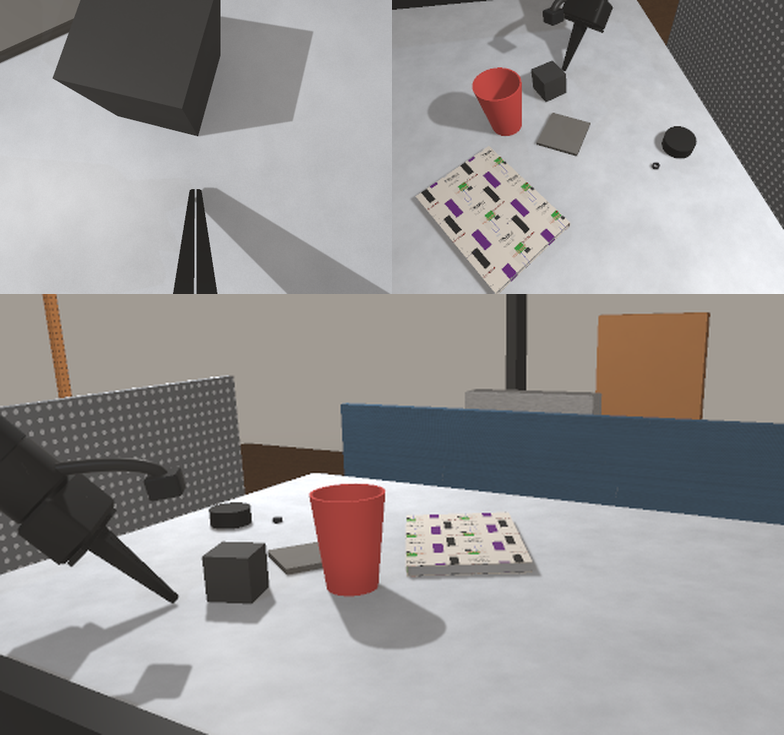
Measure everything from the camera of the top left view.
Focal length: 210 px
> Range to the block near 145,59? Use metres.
0.078 m
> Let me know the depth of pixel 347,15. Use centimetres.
12.5 cm
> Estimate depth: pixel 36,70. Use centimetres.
14.5 cm
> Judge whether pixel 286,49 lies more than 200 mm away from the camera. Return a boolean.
false
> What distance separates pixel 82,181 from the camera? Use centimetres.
13.0 cm
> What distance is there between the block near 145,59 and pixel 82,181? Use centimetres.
9.0 cm
